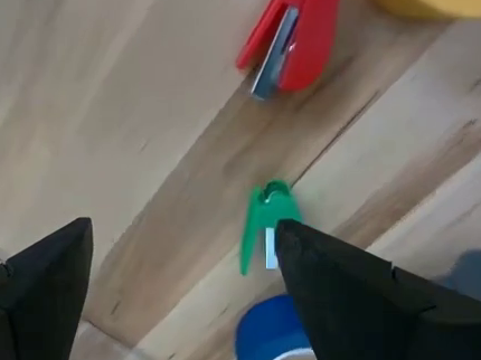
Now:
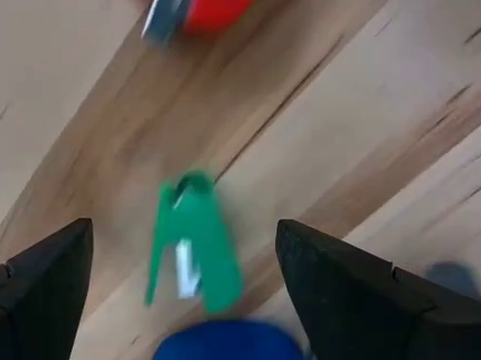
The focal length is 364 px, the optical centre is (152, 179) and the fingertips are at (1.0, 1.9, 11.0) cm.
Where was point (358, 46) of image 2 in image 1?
[391, 95]
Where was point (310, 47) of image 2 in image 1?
[357, 96]
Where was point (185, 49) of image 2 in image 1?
[273, 101]
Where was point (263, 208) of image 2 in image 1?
[326, 207]
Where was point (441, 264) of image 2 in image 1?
[472, 251]
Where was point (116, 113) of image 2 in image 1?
[223, 141]
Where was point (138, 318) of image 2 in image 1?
[233, 286]
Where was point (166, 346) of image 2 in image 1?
[251, 313]
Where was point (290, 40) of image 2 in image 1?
[343, 92]
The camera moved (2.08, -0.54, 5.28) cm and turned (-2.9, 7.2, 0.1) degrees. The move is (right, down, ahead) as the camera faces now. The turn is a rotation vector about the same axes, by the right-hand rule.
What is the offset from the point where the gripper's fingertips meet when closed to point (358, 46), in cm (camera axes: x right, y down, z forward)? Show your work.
Match in image 1: (391, 95)
Lens distortion: small
Corrected for the turn = (391, 95) rotated by (2.9, -7.2, -0.1) degrees = (333, 82)
Parallax in y = 82 - 46 = 36 px
Pixels from centre = 82 - 179 = -97 px
Depth = (focal length × move down - pixels from centre × move ahead) / parallax = (364 × (-0.54) - (-97) × 5.28) / 36 = (-196.56 - (-512.16)) / 36 = 315.6 / 36 = 8.8 cm
Right of the camera = (x - centre x) × depth / focal length = (358 - 152) × 8.8 / 364 = 5.0 cm
Down from the camera = (y - centre y) × depth / focal length = (46 - 179) × 8.8 / 364 = -3.2 cm
Offset = (right, down, depth) - fingertips = (5.0, -3.2, 8.8) - (1.0, 1.9, 11.0) = (4.0, -5.1, -2.2) cm
Is that point where the fingertips would close? no
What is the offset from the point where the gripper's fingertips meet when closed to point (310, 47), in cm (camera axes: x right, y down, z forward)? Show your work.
Match in image 1: (357, 96)
Lens distortion: small
Corrected for the turn = (357, 96) rotated by (2.9, -7.2, -0.1) degrees = (302, 82)
Parallax in y = 82 - 47 = 35 px
Pixels from centre = 82 - 179 = -97 px
Depth = (focal length × move down - pixels from centre × move ahead) / parallax = (364 × (-0.54) - (-97) × 5.28) / 35 = (-196.56 - (-512.16)) / 35 = 315.6 / 35 = 9.0 cm
Right of the camera = (x - centre x) × depth / focal length = (310 - 152) × 9.0 / 364 = 3.9 cm
Down from the camera = (y - centre y) × depth / focal length = (47 - 179) × 9.0 / 364 = -3.3 cm
Offset = (right, down, depth) - fingertips = (3.9, -3.3, 9.0) - (1.0, 1.9, 11.0) = (2.9, -5.2, -2.0) cm
Is that point where the fingertips would close? no
